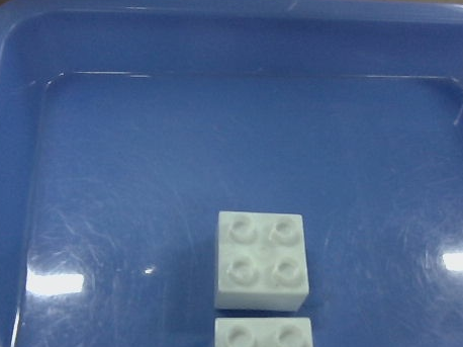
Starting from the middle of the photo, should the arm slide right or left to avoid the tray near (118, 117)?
right
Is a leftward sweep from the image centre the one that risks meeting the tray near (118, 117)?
yes
